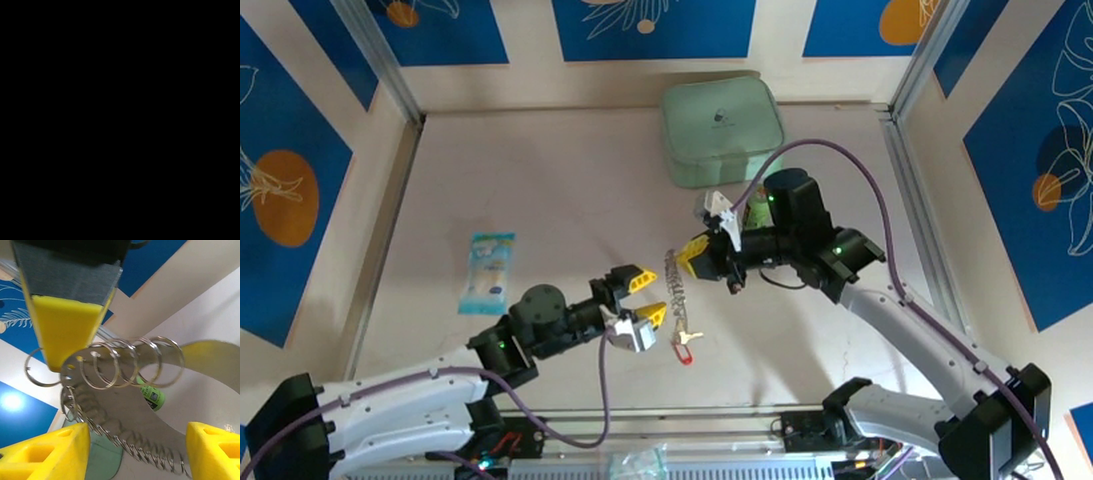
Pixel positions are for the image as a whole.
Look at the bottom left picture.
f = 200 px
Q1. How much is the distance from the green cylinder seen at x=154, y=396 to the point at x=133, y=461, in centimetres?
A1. Roughly 15 centimetres.

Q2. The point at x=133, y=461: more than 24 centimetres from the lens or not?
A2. Yes.

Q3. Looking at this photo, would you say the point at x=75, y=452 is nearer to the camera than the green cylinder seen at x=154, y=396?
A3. Yes.

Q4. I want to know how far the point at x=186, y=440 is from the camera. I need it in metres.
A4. The point at x=186, y=440 sits about 0.09 metres away.

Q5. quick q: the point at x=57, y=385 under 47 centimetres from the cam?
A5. No.

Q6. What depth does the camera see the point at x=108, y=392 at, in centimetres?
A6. Roughly 11 centimetres.

